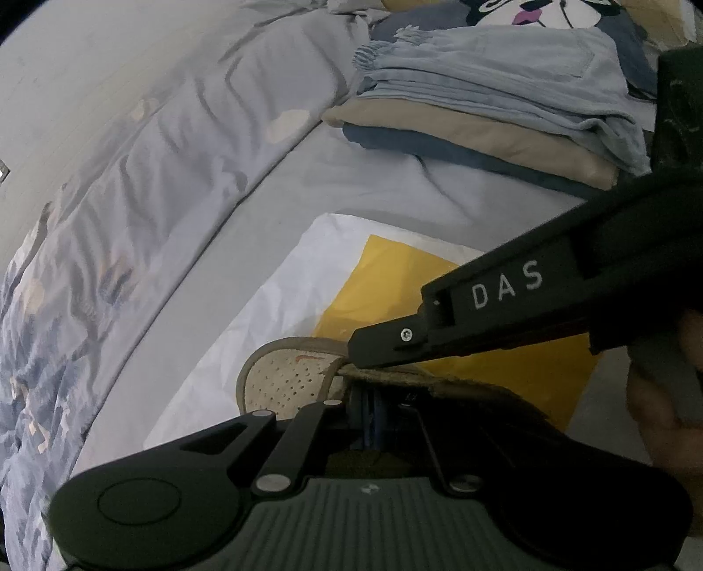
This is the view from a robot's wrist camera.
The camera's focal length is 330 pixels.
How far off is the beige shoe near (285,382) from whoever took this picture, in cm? approximately 19.0cm
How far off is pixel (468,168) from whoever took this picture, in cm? approximately 31.4cm
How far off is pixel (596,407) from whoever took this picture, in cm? approximately 14.2cm
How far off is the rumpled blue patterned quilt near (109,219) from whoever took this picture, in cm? approximately 50.6cm
